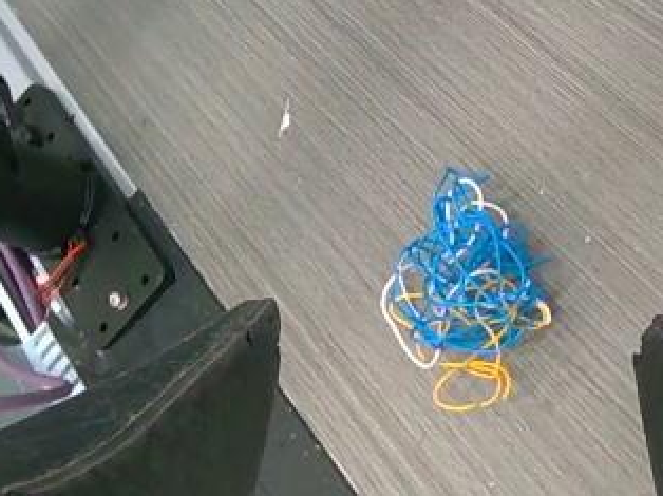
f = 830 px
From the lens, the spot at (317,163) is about 477 millimeters away.
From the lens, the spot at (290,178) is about 485 millimeters away.
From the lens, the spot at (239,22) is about 531 millimeters away.
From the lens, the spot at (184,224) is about 520 millimeters away.
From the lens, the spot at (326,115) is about 480 millimeters away.
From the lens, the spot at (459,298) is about 381 millimeters away.
